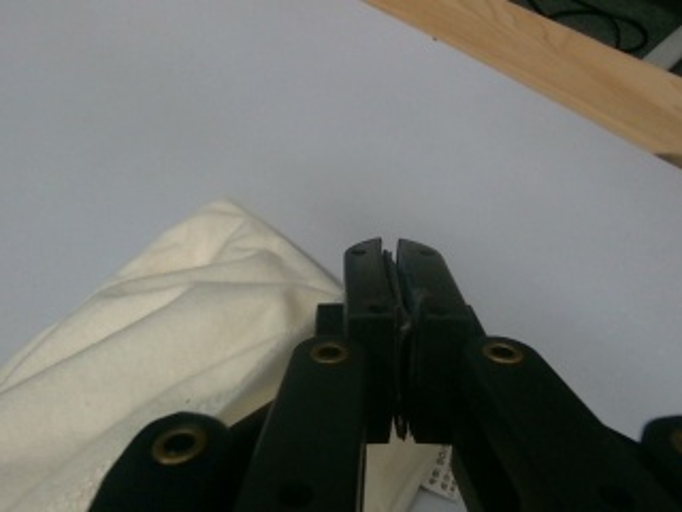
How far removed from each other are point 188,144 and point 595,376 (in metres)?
0.199

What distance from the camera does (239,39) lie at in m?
0.270

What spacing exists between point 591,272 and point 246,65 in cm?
20.2

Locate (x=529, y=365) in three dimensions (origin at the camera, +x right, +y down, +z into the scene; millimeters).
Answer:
(28, 16, 69)

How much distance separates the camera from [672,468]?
0.053 metres

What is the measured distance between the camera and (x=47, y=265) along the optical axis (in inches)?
7.38

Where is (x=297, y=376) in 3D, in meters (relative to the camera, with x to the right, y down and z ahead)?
(-0.006, 0.018, 0.068)

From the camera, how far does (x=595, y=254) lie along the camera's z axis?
18.8 cm

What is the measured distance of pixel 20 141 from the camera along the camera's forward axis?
0.742 ft

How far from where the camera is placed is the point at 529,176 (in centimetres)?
21.1

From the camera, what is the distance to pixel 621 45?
1.317 meters

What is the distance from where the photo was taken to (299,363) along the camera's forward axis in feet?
0.233

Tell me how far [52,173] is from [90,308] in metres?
0.082

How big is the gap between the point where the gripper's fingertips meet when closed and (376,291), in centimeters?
2.6

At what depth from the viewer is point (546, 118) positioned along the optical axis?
9.08 inches

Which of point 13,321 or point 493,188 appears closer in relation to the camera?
point 13,321

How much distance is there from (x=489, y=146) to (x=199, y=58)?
6.55 inches

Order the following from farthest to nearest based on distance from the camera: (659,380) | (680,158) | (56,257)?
(680,158) → (56,257) → (659,380)

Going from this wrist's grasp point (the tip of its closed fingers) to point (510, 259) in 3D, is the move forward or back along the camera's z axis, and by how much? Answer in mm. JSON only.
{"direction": "forward", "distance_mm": 74}

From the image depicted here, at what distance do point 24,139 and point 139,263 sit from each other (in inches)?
4.09

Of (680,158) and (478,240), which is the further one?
(680,158)

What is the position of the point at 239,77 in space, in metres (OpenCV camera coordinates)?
(-0.055, -0.096, 0.250)

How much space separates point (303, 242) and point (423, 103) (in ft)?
0.336

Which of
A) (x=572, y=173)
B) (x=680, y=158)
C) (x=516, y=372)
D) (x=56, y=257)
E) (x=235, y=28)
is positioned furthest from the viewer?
(x=235, y=28)

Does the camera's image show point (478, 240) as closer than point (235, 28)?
Yes

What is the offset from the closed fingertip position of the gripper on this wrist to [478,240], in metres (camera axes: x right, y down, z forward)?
(0.048, -0.013, 0.079)

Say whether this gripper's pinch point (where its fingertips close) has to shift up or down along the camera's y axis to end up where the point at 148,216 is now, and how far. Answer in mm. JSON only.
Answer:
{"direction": "up", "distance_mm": 23}
